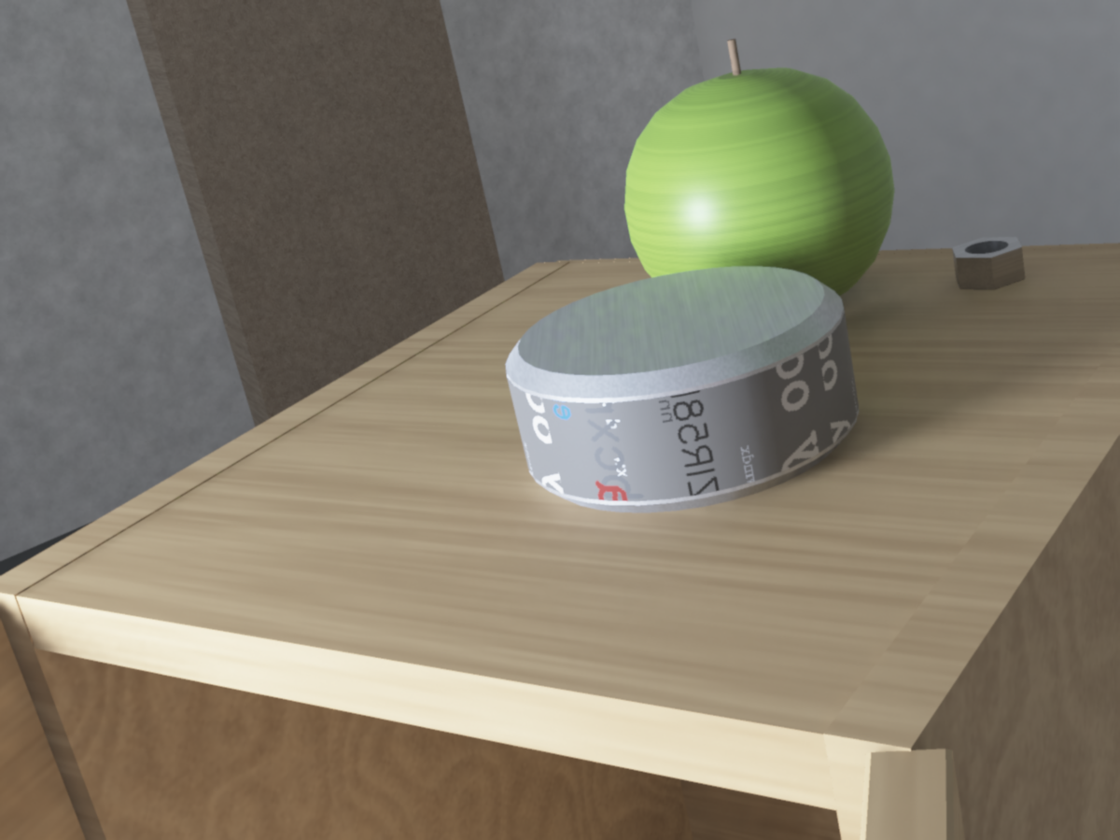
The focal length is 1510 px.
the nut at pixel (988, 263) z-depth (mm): 447
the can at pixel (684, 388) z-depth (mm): 337
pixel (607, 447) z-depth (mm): 347
